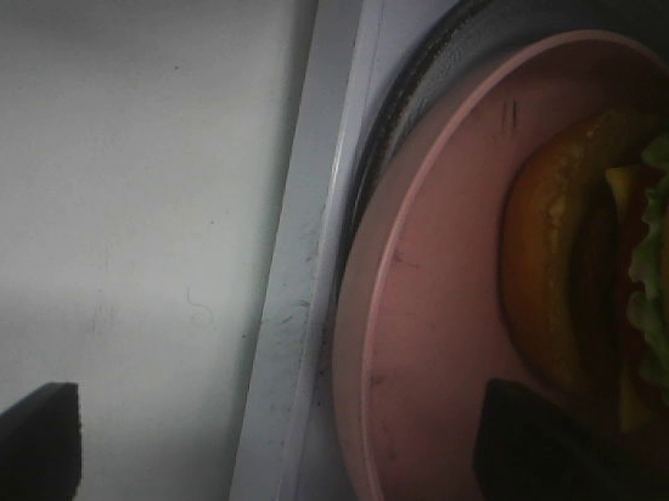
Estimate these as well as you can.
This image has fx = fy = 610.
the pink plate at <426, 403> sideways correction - 5.6 cm to the right.
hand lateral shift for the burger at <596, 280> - 10.8 cm to the right.
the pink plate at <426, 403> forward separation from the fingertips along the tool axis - 8.9 cm.
